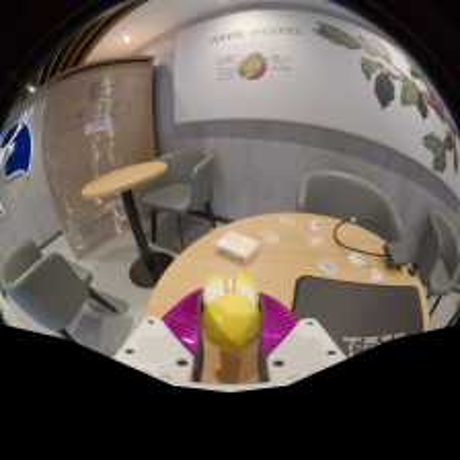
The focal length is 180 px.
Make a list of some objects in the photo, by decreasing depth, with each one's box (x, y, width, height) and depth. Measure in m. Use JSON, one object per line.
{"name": "gray chair", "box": [142, 150, 74, 98], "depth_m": 1.629}
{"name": "round wooden table", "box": [82, 162, 88, 126], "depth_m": 1.269}
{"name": "small sticker", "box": [84, 117, 29, 19], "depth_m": 1.122}
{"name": "gray chair", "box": [296, 170, 104, 72], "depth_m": 0.931}
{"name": "small sticker", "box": [310, 220, 12, 10], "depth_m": 0.407}
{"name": "small sticker", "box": [261, 230, 18, 12], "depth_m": 0.370}
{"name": "small sticker", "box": [306, 236, 18, 10], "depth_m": 0.354}
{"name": "white card box", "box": [216, 232, 43, 31], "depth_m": 0.322}
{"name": "small sticker", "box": [347, 253, 19, 14], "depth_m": 0.298}
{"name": "small sticker", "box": [320, 259, 17, 14], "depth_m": 0.291}
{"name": "round wooden table", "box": [146, 214, 283, 170], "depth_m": 0.288}
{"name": "small sticker", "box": [372, 269, 12, 12], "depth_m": 0.251}

